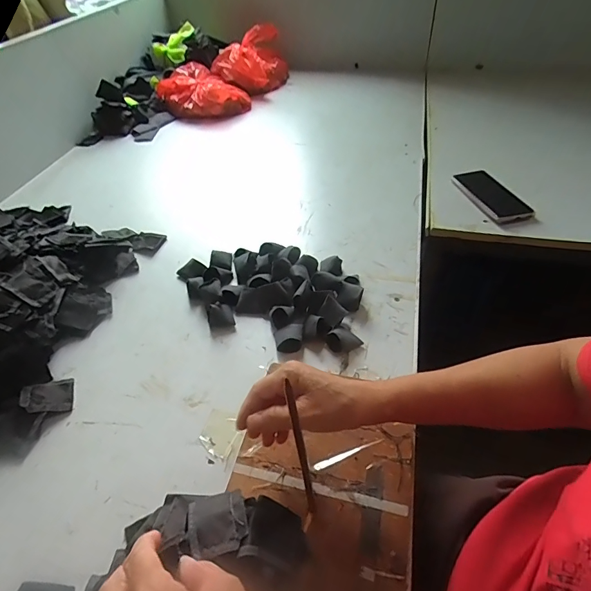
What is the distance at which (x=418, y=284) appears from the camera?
593 mm

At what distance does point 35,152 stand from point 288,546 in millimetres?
1033

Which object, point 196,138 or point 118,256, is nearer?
point 118,256

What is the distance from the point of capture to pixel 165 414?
46.8cm

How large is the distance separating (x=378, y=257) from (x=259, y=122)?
23.62 inches

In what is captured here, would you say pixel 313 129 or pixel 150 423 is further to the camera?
pixel 313 129

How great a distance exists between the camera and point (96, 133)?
103.1 centimetres

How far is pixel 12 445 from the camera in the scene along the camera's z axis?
1.445 feet

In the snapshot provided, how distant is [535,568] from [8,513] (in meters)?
0.482

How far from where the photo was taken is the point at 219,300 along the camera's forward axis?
1.841 feet

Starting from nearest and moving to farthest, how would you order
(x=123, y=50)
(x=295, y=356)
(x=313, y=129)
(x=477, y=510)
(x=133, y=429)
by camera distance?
(x=477, y=510) < (x=133, y=429) < (x=295, y=356) < (x=313, y=129) < (x=123, y=50)

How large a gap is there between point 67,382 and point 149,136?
73.7cm

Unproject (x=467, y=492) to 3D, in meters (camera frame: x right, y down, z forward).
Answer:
(0.189, 0.216, 0.428)

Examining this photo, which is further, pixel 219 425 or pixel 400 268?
pixel 400 268

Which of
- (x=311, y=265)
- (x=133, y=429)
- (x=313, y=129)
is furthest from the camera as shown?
(x=313, y=129)

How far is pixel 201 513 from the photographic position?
1.127ft

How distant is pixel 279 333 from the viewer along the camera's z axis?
531mm

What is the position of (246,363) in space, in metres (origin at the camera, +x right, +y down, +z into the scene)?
(-0.064, 0.089, 0.508)

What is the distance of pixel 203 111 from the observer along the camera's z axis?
1.039 m

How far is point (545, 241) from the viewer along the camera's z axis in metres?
0.646

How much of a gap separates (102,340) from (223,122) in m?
0.750

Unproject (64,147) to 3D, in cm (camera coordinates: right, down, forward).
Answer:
(-58.0, -37.3, 98.0)

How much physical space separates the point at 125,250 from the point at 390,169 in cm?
56.4
